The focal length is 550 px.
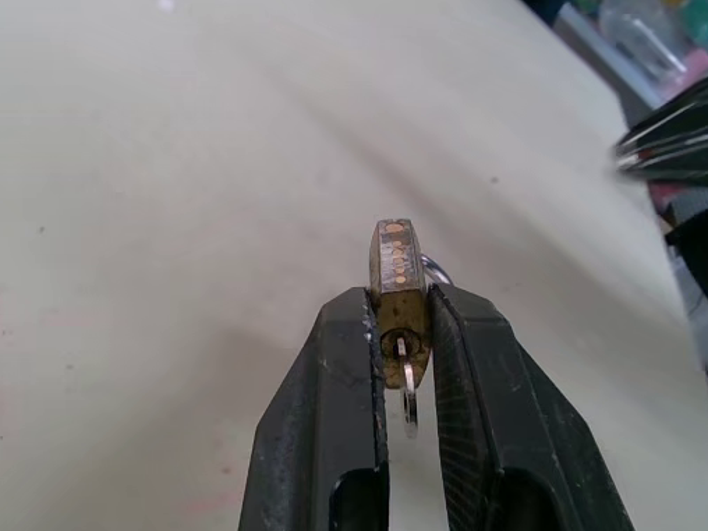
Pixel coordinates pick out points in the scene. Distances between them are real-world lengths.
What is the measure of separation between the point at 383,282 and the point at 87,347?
0.06 metres

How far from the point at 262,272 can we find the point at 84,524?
68 mm

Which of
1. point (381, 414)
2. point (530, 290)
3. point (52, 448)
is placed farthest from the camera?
point (530, 290)

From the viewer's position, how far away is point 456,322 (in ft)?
0.27

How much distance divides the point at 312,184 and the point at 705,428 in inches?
8.14

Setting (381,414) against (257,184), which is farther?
(257,184)

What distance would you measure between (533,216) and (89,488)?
221 millimetres

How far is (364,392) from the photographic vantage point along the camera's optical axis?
0.07 meters

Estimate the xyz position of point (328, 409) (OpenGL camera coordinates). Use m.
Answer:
(-0.003, -0.017, -0.064)

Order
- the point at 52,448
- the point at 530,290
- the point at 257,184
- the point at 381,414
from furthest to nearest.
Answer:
the point at 530,290, the point at 257,184, the point at 52,448, the point at 381,414

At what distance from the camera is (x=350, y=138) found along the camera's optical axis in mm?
199

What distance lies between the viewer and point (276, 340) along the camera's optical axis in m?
0.13

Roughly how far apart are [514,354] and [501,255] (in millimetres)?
146

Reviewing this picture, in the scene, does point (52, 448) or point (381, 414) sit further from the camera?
point (52, 448)

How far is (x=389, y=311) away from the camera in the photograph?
0.318 ft

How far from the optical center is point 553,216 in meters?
0.27

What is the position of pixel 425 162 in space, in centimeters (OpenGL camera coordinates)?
(2.9, 4.2, -22.3)

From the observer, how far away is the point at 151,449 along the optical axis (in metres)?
0.10

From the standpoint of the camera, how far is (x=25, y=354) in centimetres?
9.4

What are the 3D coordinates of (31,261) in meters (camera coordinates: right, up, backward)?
(-0.062, 0.001, -0.104)

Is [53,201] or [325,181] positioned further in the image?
[325,181]

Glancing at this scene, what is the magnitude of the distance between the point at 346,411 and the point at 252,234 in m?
0.09

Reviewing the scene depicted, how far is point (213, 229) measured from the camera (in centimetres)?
13.5
